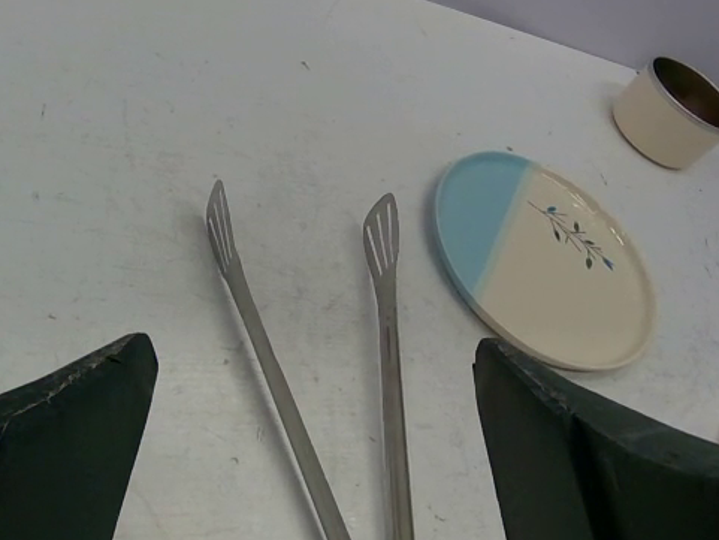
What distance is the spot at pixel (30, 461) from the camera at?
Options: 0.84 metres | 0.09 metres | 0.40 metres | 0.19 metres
0.09 metres
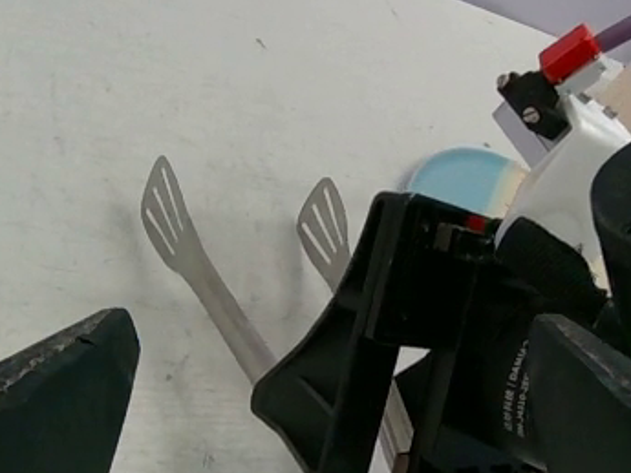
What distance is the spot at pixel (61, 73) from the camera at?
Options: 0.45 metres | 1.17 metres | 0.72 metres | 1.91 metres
0.45 metres
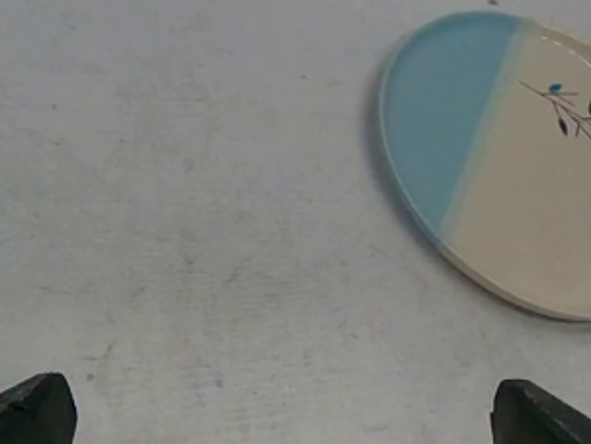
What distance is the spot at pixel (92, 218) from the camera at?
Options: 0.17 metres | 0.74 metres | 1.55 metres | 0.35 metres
0.35 metres
